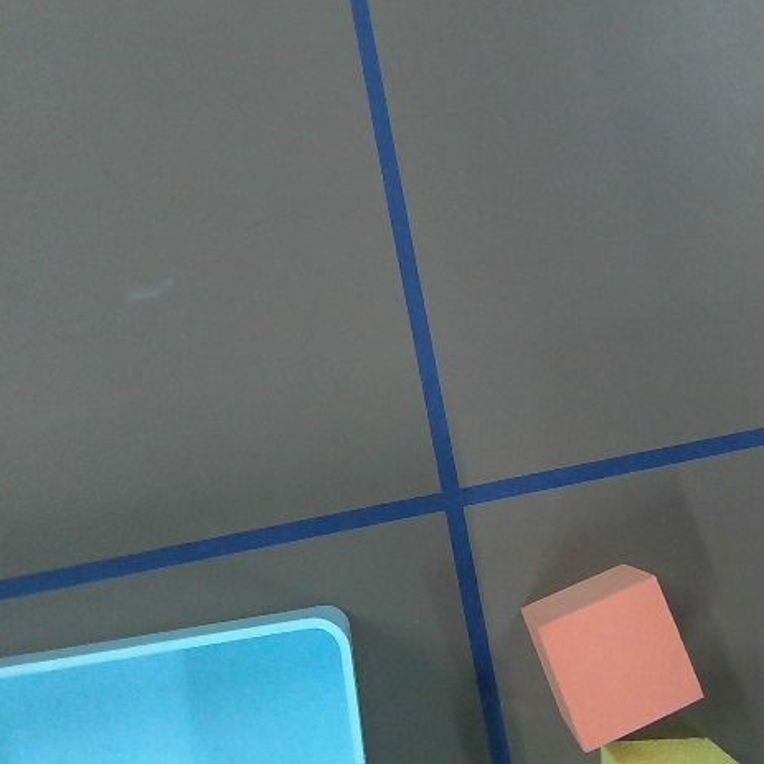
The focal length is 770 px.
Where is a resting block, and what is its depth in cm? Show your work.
Position in the image: (619, 672)
Edges: (581, 583), (643, 725)
Apparent size = √((643 − 581)² + (725 − 583)²) = 155 px
Actual size ≈ 7.4 cm
Depth = focal length × actual size ÷ apparent size = 770 × 7.4 ÷ 155 = 36.8 cm
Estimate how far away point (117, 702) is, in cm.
38.9
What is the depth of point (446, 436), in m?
0.427
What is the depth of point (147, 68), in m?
0.439
